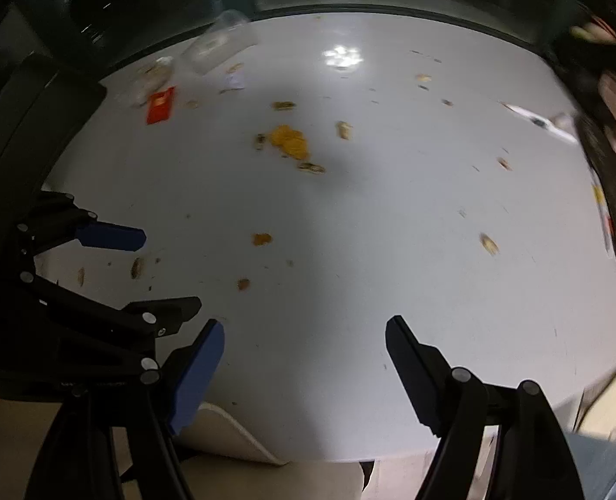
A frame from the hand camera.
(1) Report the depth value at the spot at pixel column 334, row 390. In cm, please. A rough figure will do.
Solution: 22
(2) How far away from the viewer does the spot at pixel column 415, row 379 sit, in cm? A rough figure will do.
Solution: 8
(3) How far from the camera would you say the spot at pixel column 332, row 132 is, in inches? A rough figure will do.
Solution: 12
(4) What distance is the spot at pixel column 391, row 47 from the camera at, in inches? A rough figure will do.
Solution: 14
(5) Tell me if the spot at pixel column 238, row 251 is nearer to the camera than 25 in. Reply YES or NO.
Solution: YES
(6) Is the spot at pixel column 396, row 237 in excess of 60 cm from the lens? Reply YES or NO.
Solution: NO
